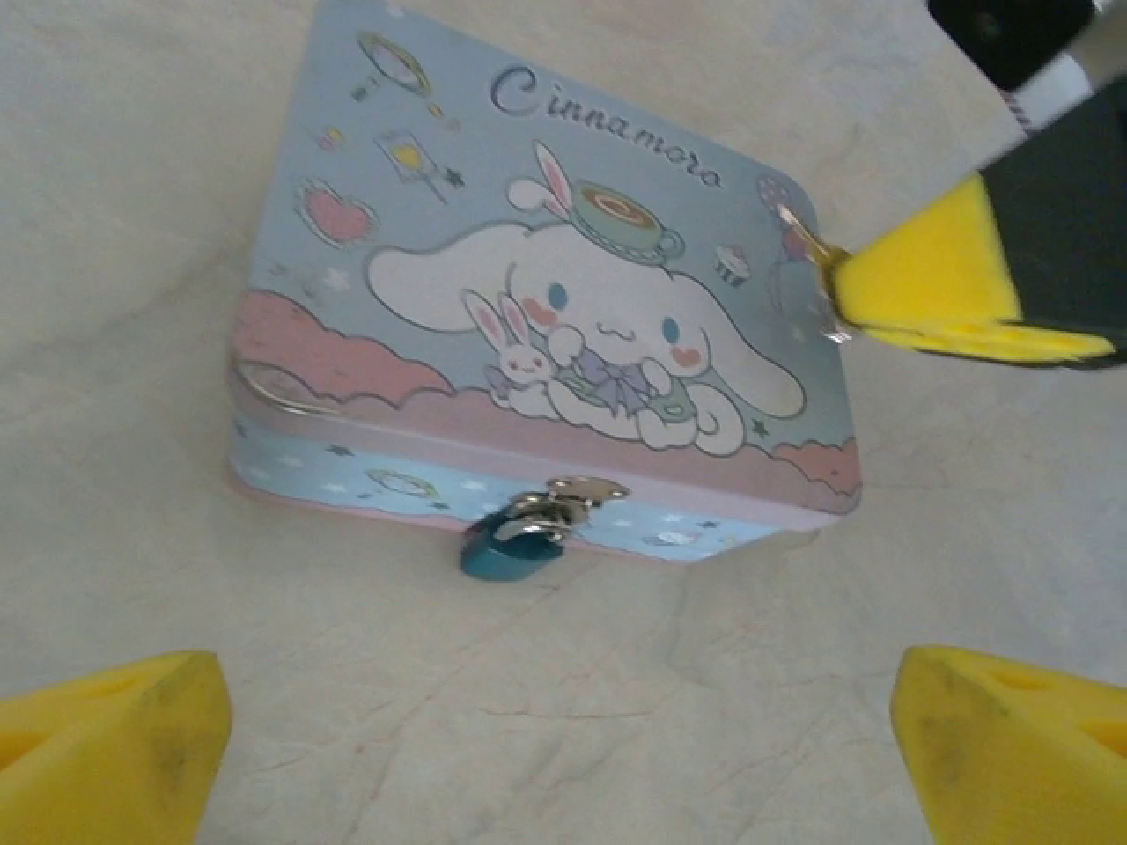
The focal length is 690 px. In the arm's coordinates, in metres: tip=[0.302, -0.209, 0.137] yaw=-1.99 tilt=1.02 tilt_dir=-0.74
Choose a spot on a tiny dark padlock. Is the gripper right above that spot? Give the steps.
Tiny dark padlock: at (511, 544)
Going straight down, the gripper lands at: (360, 737)
Offset right in the image ≈ 0.030 m
Offset up in the image ≈ 0.050 m
Image right, in the arm's axes = (cos(yaw), sin(yaw)) = (cos(-1.99), sin(-1.99)) = (-0.407, -0.913)
Image up, in the arm's axes = (-sin(yaw), cos(yaw)) = (0.913, -0.407)
Move = offset right × image right + offset up × image up = 0.030 × (-0.407, -0.913) + 0.050 × (0.913, -0.407) = (0.033, -0.048) m
Goal = tip + move = (0.302, -0.209) + (0.033, -0.048) = (0.335, -0.257) m
Distance to move = √(0.033² + (-0.048)²) = 0.058 m
Lined up (within 0.02 m)? 0.058 ≥ 0.02, so no
